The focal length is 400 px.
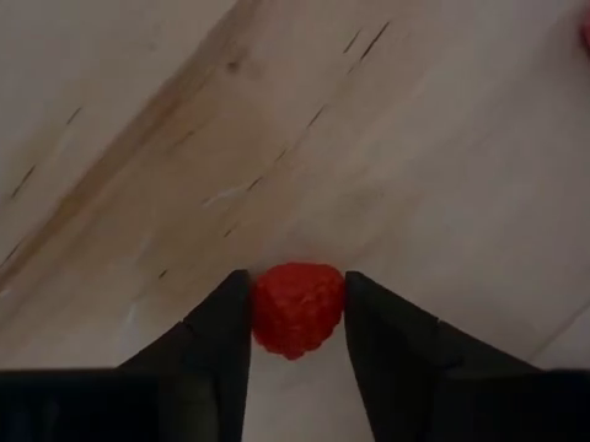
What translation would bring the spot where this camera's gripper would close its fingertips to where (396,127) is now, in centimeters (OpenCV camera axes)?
(2.7, -4.6, 0.0)

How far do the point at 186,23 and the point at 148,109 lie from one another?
0.074 ft

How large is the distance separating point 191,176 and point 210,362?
5.5 centimetres

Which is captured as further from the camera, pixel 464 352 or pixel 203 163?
pixel 203 163

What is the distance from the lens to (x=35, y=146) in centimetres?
9.2

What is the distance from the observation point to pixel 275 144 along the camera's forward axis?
10.4cm

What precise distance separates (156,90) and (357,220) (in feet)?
0.21

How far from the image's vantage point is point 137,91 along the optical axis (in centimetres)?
9.4

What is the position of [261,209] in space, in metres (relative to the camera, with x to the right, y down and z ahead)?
(-0.009, -0.003, 0.106)

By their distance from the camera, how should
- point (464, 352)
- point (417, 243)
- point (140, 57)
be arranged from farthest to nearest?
point (417, 243)
point (140, 57)
point (464, 352)

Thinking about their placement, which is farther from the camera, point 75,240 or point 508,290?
point 508,290

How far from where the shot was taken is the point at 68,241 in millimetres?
97

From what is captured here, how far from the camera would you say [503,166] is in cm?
11.9

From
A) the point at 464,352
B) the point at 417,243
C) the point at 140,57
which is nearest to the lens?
the point at 464,352

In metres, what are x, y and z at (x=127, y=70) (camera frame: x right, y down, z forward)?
(-0.041, -0.037, 0.093)

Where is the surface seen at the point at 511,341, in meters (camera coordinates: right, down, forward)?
(0.068, 0.038, 0.131)

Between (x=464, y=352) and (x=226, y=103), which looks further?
(x=226, y=103)

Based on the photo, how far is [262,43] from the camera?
0.324ft

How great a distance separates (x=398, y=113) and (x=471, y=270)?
0.171 ft

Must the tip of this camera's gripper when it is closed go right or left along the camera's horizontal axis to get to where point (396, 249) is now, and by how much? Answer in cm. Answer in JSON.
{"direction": "right", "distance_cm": 2.9}

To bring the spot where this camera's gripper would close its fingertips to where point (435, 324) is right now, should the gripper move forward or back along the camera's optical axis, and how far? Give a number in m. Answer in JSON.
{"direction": "back", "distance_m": 0.034}

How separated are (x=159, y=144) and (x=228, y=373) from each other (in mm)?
59

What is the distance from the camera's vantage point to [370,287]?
9.4cm

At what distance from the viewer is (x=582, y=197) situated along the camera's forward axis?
12.7cm

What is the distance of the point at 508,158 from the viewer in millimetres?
119

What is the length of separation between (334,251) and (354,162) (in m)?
0.03

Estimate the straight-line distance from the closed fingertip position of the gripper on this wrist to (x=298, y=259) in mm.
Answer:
10
